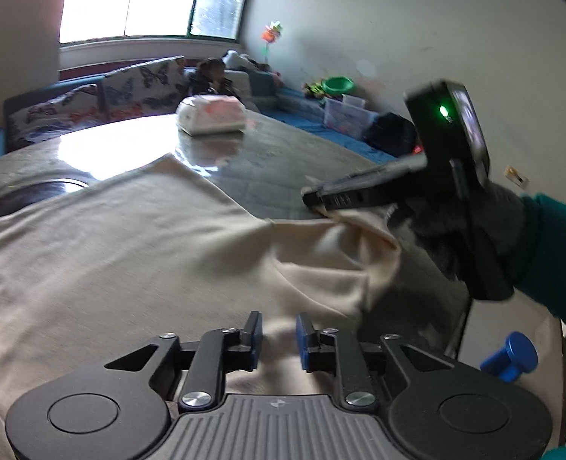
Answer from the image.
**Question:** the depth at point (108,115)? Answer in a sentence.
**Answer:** The range from the camera to point (108,115) is 1.442 m.

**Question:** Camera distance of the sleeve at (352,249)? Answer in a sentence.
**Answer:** The distance between the lens and the sleeve at (352,249) is 0.249 m.

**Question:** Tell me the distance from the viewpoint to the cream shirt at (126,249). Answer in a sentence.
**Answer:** The cream shirt at (126,249) lies at roughly 0.205 m from the camera.

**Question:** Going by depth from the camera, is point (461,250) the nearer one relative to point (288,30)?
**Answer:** Yes.

